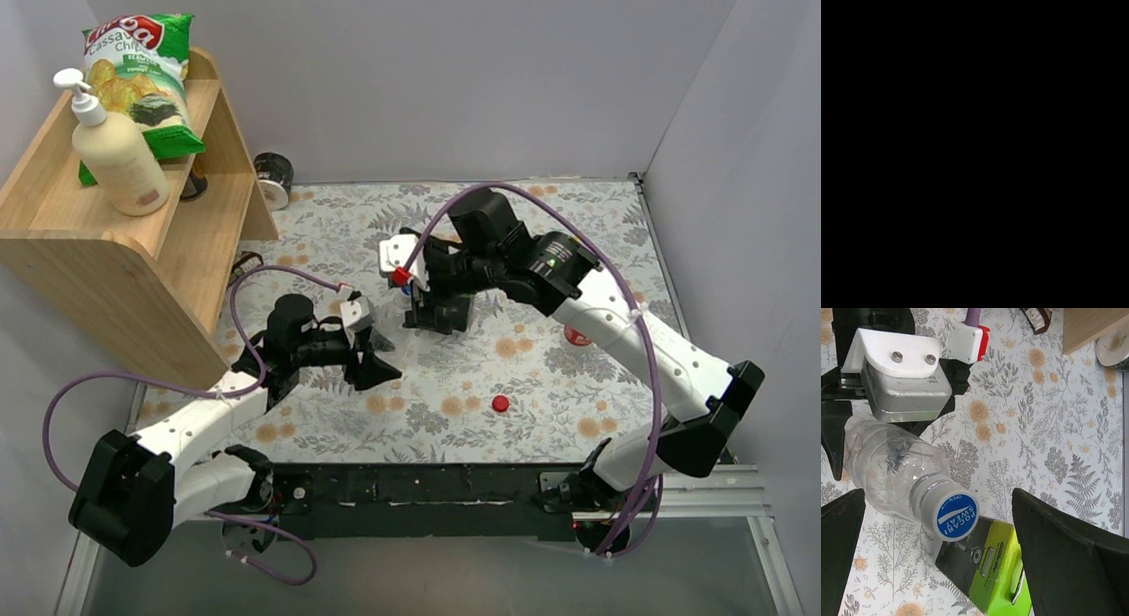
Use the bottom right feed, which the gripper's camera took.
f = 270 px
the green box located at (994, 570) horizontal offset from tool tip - right by 6 centimetres
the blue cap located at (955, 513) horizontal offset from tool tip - right by 1 centimetre
